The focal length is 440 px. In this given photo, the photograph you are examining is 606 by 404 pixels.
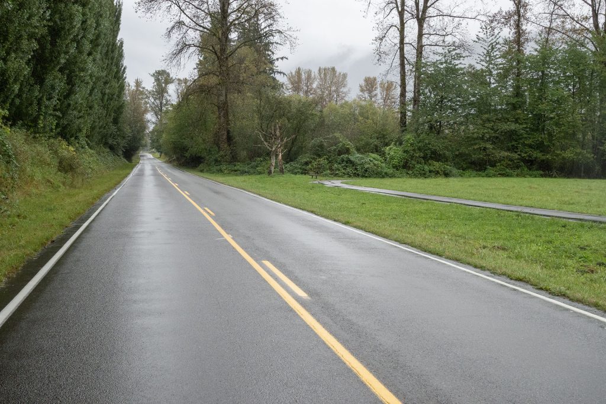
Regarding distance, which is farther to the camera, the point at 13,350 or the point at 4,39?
the point at 4,39

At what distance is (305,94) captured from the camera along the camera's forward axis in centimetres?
6819

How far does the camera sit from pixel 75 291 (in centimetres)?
603

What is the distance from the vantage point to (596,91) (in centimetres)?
3619

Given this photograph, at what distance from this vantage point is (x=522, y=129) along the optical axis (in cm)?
3753

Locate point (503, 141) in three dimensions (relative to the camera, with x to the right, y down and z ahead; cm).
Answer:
(1765, -530, 3844)

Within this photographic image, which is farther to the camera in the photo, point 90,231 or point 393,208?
point 393,208

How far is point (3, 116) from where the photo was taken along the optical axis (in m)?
18.8

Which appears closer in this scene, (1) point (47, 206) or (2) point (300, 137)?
(1) point (47, 206)

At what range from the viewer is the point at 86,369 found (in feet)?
12.2

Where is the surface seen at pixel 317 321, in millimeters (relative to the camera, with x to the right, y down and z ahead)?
(162, 1332, 4875)

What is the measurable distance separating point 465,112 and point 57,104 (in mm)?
31235

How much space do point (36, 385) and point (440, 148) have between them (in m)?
36.6

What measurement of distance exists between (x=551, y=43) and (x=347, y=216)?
113ft

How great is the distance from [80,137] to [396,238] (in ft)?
93.1

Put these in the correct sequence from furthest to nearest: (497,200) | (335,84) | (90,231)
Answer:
(335,84), (497,200), (90,231)

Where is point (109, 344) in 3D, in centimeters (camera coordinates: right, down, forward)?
(-188, 139, 425)

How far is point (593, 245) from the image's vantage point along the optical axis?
384 inches

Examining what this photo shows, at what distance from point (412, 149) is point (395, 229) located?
2656 cm

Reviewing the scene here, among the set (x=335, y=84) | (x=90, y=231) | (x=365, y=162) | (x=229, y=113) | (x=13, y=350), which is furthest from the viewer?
(x=335, y=84)

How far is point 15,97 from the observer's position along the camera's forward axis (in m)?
19.1

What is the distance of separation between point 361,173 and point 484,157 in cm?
1147

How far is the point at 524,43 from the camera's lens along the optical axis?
1581 inches
